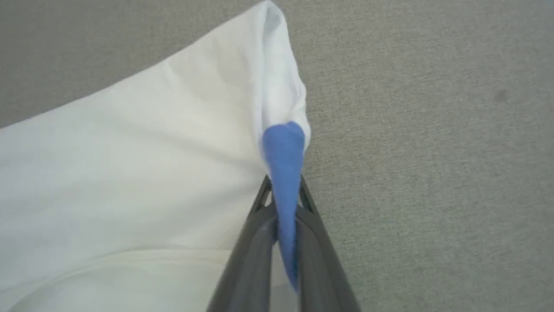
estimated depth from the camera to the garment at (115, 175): 15.5 cm
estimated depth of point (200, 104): 15.9 cm
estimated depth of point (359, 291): 13.3 cm
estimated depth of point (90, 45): 17.1 cm
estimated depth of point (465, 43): 16.5 cm
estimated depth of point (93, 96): 16.1 cm
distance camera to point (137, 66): 16.4 cm
